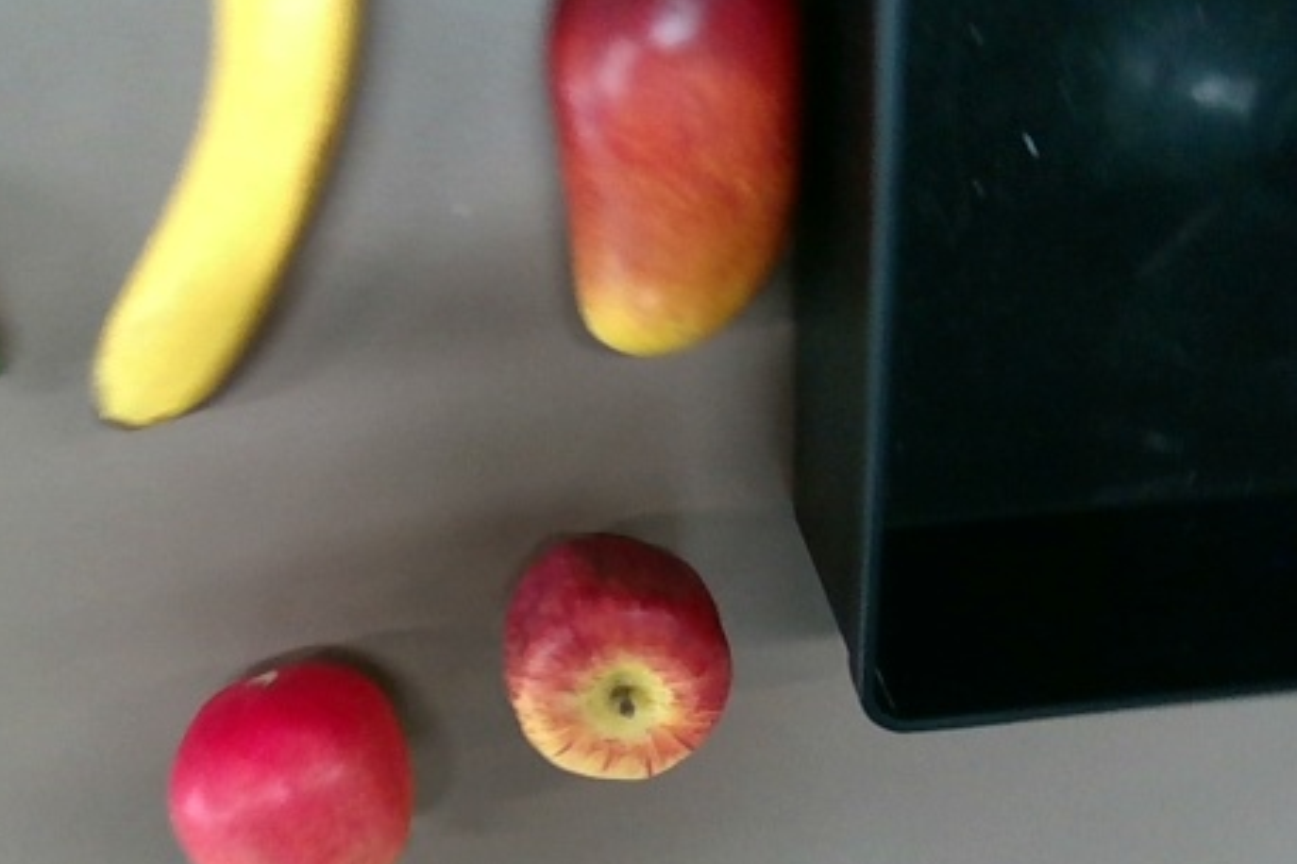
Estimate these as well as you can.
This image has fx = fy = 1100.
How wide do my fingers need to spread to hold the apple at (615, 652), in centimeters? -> 6.5 cm.
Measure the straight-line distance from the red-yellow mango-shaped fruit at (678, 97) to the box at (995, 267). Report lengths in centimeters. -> 13.2 cm.
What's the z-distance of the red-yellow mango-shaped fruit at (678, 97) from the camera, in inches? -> 10.1 in.
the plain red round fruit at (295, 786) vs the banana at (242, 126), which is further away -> The plain red round fruit.
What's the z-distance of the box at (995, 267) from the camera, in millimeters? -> 328 mm.
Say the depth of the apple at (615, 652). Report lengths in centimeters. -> 31.1 cm.
